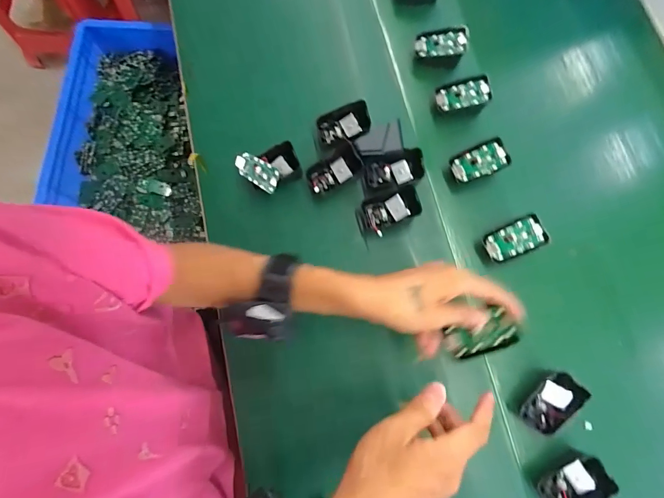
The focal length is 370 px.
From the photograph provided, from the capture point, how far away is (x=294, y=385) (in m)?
0.43

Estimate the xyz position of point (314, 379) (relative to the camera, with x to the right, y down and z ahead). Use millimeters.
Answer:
(-20, 153, 436)

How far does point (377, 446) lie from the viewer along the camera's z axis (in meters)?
0.30

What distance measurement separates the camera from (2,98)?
1378 millimetres

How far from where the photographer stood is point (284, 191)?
1.626 ft

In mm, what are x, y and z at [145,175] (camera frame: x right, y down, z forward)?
(-433, -170, 864)

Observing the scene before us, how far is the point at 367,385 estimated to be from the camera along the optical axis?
17.20 inches

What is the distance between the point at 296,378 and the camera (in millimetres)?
434

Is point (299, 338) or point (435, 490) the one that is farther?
point (299, 338)

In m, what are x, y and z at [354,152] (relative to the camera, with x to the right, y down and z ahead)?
(0.027, -0.119, 0.459)

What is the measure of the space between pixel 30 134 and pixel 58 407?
66.17 inches

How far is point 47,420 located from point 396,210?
14.78 inches

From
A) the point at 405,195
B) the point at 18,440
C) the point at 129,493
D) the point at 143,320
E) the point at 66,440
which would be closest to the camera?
the point at 18,440

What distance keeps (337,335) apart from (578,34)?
0.74 m

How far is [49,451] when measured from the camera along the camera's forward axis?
0.23m

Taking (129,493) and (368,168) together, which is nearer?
(129,493)

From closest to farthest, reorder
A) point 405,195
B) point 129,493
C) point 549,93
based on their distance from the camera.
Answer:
point 129,493 < point 405,195 < point 549,93

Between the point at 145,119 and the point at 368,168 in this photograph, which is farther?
the point at 145,119

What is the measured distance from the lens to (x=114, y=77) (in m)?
0.88

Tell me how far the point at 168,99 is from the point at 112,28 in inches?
7.45

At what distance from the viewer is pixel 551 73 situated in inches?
30.37

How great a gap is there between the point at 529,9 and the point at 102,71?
0.94 meters

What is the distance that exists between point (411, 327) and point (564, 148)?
76.2 centimetres
